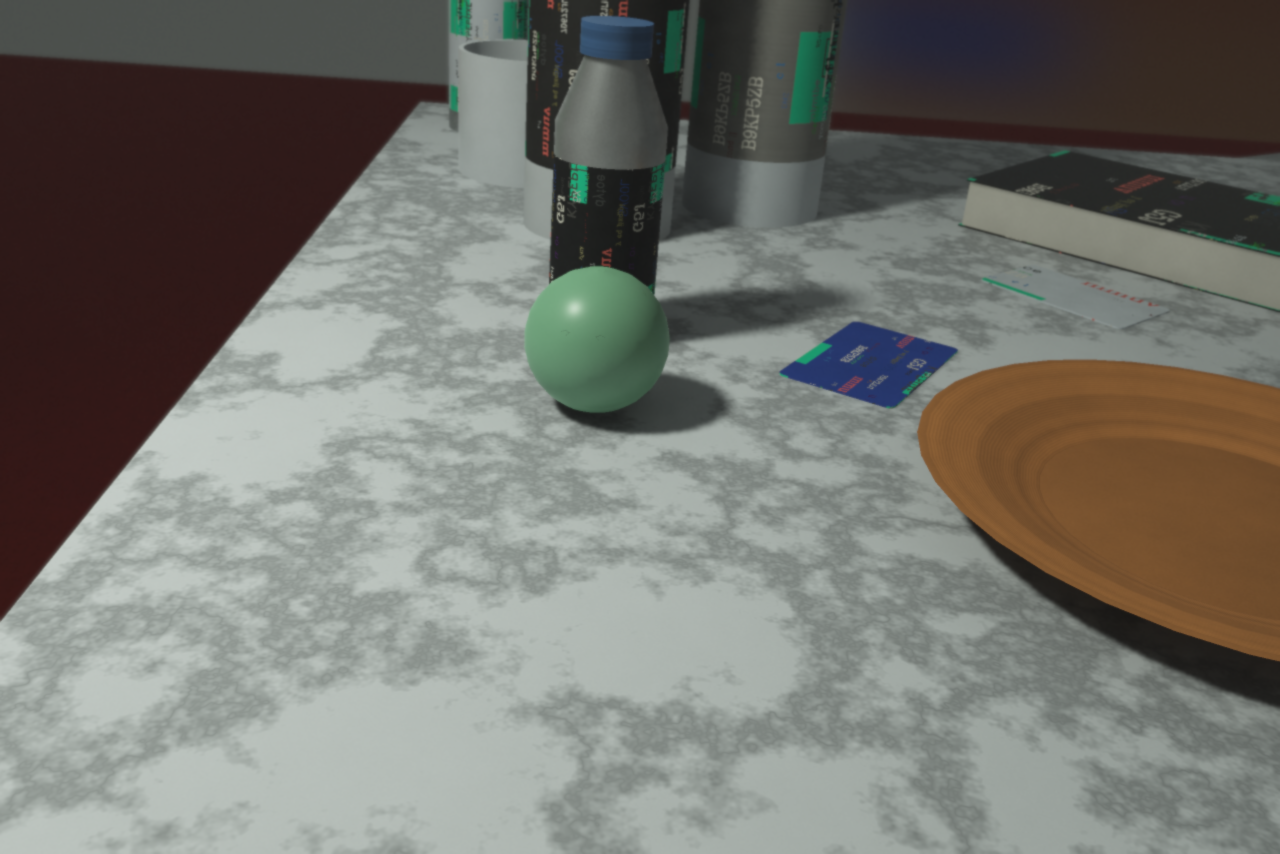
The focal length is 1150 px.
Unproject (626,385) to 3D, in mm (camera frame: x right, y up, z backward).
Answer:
(-5, 16, -432)

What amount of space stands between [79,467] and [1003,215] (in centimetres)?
160.6

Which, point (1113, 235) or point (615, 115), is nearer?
point (615, 115)

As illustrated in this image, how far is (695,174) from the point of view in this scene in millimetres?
716

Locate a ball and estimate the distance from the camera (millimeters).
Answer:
(596,339), 422 millimeters

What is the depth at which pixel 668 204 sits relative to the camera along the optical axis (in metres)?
0.666

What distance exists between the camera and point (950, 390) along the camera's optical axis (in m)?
0.455

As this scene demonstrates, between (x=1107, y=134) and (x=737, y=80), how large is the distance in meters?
4.911

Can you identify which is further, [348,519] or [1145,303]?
[1145,303]

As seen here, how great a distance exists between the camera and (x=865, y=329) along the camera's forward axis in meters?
0.560

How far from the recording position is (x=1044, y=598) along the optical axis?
360 millimetres

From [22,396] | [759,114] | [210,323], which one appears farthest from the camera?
[210,323]

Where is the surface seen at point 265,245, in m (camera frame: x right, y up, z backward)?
(-0.942, 0.457, -2.894)

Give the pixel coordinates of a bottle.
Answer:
(609,156)

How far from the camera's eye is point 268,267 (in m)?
2.751

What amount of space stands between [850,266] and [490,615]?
386 mm

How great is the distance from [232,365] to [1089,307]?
432 mm

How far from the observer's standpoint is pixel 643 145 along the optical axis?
0.478 meters

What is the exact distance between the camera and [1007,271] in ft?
2.166
